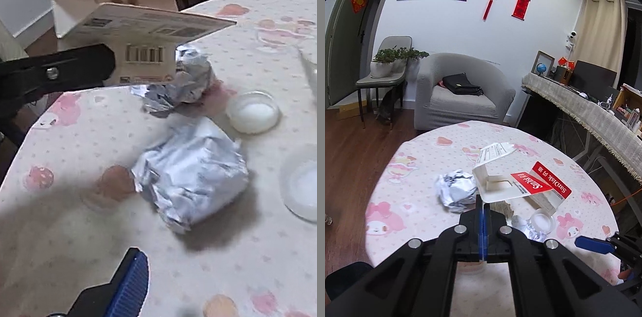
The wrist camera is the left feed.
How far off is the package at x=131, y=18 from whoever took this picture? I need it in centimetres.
15.3

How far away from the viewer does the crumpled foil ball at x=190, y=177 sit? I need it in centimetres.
15.7

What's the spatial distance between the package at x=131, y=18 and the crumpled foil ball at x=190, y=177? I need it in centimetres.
7.5

